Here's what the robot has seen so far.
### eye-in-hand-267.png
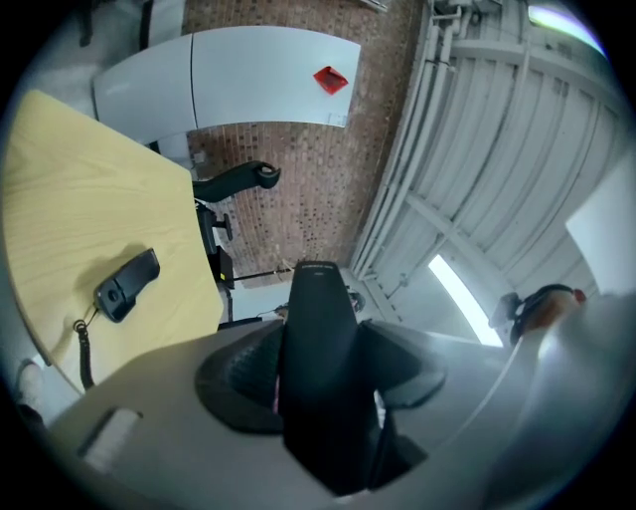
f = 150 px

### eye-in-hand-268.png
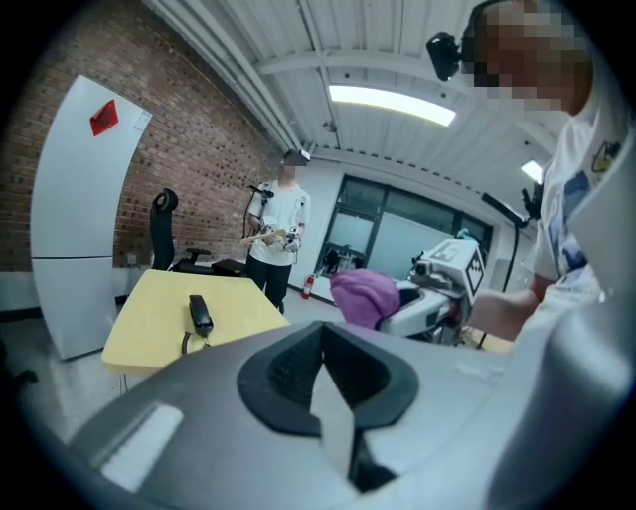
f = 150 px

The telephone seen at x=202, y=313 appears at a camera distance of 0.35 m.
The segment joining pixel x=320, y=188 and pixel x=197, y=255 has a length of 2.28 m.
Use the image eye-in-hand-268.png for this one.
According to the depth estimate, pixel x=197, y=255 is 1.22 m from the camera.
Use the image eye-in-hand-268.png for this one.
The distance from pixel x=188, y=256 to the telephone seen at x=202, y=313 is 1.64 m.
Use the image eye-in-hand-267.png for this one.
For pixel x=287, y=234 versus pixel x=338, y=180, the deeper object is pixel x=287, y=234.
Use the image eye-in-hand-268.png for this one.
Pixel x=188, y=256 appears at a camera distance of 1.45 m.
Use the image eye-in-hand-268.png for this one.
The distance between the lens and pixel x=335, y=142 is 2.30 m.
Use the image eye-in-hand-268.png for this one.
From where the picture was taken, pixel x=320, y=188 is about 2.73 m away.
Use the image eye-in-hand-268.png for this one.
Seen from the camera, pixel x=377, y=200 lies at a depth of 2.75 m.
